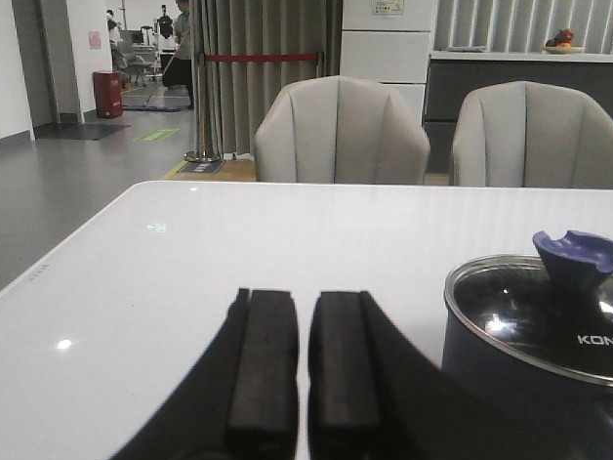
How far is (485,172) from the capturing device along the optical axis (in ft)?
4.391

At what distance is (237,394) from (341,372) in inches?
0.75

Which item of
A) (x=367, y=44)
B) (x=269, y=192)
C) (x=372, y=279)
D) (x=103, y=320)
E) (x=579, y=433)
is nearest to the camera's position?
(x=579, y=433)

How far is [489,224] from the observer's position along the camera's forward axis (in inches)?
29.54

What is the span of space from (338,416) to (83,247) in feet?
2.104

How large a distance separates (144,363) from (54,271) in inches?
9.30

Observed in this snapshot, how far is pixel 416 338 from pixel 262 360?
0.399 metres

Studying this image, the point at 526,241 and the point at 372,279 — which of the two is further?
the point at 526,241

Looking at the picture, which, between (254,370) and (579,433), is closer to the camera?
(254,370)

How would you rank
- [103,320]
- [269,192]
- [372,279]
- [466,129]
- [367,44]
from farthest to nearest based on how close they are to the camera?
[367,44], [466,129], [269,192], [372,279], [103,320]

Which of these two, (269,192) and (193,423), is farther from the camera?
(269,192)

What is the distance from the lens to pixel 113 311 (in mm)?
502

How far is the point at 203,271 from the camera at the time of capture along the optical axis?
583 millimetres

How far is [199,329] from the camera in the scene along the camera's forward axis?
47.3cm

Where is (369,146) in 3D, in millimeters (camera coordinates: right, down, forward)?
(182, -242, 1370)

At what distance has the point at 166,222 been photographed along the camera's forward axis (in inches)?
28.78

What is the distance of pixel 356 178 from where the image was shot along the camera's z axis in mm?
1398

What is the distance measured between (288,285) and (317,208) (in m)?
0.269

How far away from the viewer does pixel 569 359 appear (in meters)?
0.288

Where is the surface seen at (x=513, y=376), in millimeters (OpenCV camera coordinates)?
(128, 90, 302)

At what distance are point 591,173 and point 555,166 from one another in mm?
87

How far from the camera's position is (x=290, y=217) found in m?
0.763

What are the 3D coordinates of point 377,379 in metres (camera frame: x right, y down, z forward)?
(0.012, 0.026, 0.086)
